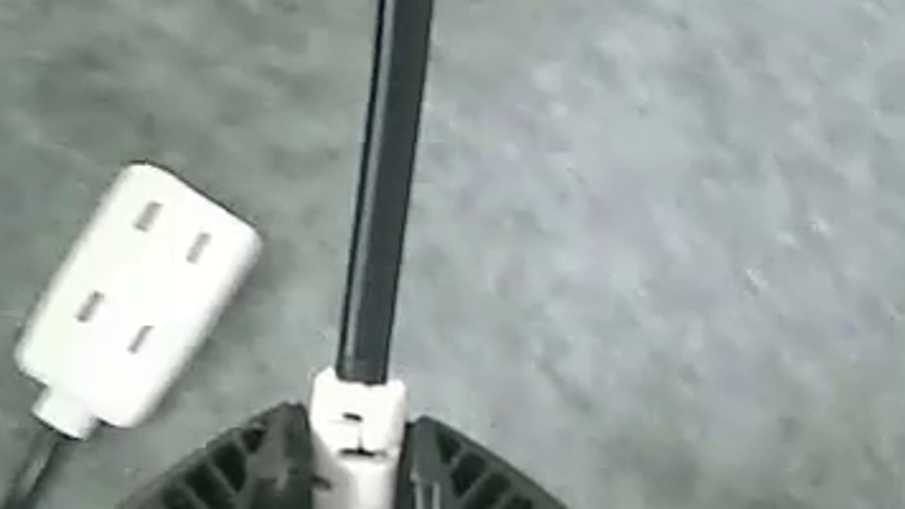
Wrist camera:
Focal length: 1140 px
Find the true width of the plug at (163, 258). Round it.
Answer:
I'd estimate 0.03 metres.
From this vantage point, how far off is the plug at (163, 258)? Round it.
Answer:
It's about 0.23 metres away.
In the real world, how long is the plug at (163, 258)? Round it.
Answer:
0.06 metres end to end.
